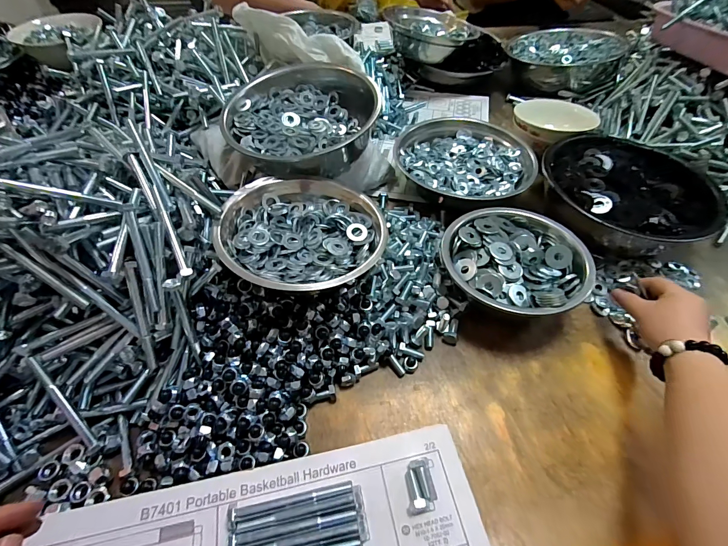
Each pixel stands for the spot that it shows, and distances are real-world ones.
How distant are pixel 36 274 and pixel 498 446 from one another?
1.541 ft

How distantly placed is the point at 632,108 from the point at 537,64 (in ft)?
0.720

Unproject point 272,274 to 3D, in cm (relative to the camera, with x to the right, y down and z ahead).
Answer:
(-9.4, 0.1, 35.9)

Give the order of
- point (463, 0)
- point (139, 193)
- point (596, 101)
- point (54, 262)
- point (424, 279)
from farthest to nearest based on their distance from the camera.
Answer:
point (463, 0) → point (596, 101) → point (424, 279) → point (139, 193) → point (54, 262)

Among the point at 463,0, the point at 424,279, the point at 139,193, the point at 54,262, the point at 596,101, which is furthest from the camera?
the point at 463,0

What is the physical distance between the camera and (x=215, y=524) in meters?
0.297

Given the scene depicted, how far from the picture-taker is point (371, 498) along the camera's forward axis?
0.311 m

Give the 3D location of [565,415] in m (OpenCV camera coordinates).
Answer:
(0.216, 0.153, 0.375)

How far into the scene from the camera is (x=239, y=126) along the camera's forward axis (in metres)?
0.497

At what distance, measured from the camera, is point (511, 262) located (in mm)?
428

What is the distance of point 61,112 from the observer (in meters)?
0.584

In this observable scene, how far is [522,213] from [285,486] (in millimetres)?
433

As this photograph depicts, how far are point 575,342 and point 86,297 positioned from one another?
0.537 metres

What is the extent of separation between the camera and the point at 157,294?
341 mm

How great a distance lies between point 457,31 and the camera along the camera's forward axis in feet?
2.622

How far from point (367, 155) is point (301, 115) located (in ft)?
0.381

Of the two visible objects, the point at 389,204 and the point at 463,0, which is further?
the point at 463,0

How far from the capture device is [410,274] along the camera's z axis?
1.415 feet

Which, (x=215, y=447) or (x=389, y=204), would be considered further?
(x=389, y=204)

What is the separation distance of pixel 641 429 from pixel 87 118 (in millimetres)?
854

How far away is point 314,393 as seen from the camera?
14.50 inches

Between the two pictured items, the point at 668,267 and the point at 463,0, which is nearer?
the point at 668,267

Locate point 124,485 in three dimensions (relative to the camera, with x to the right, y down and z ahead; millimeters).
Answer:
(-217, 193, 317)
